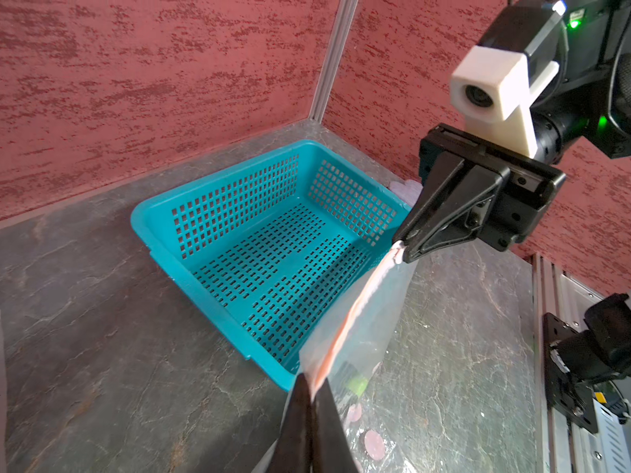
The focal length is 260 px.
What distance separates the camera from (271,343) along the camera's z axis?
342mm

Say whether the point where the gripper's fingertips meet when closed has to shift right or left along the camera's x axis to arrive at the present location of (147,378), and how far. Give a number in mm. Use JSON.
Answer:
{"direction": "left", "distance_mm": 178}

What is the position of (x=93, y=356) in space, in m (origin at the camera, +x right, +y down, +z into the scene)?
(-0.236, 0.119, 0.277)

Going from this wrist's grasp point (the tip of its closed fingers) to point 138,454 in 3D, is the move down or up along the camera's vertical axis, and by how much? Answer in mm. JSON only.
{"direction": "down", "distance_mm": 138}

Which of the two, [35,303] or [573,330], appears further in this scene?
[573,330]

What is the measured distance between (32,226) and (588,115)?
623mm

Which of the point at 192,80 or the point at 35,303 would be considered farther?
the point at 192,80

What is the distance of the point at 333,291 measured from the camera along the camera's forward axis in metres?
0.425

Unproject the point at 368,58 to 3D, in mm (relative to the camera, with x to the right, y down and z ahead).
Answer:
(143, -458, 728)

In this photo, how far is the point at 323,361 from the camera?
93 mm

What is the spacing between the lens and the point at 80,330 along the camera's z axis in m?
0.288

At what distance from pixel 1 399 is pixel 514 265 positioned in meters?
0.862

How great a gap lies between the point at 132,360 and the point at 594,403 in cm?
68.4

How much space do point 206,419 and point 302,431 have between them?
26.7 centimetres

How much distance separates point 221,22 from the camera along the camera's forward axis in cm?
44.2

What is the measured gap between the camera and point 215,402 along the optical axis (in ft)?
0.937

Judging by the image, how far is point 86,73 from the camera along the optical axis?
33.6cm

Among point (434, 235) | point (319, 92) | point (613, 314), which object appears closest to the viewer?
point (434, 235)

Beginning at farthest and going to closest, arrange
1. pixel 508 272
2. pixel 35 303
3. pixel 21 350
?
pixel 508 272 > pixel 35 303 > pixel 21 350

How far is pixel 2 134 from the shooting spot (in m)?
0.306

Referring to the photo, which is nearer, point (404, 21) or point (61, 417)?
point (61, 417)

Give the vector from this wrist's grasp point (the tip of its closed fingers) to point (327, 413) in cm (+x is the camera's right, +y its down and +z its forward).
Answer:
(0.5, -0.4, -2.2)

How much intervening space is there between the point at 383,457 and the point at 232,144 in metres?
0.585

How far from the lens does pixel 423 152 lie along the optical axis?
0.776 ft

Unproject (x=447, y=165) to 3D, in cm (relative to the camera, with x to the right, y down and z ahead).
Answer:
(10.3, -5.2, 20.8)

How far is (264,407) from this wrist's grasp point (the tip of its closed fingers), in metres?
0.246

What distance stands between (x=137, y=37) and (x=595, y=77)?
0.504 m
